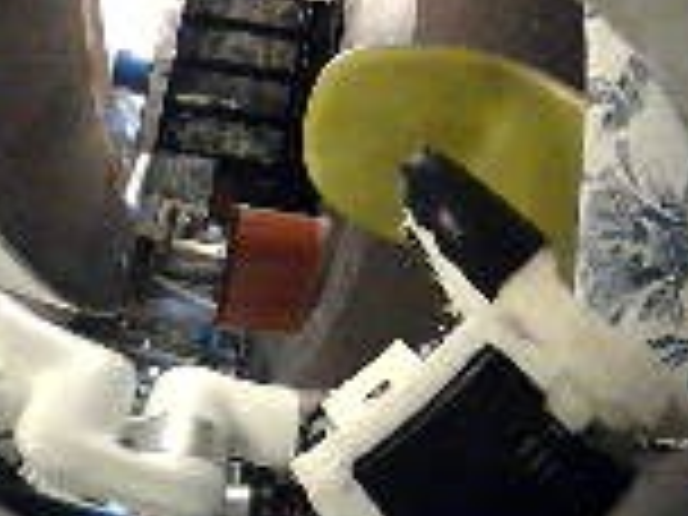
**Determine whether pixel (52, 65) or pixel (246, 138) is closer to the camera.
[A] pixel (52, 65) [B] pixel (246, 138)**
[A]

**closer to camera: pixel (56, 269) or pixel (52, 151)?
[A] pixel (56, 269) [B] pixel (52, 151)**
[B]

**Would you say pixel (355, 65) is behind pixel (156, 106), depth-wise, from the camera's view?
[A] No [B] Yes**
[A]

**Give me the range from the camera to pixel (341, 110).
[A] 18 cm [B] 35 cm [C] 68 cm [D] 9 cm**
[C]

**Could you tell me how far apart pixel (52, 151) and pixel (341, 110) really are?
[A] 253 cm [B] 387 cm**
[A]

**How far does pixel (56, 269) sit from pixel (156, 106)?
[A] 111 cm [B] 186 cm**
[B]

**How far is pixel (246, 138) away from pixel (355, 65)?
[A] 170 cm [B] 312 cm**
[B]

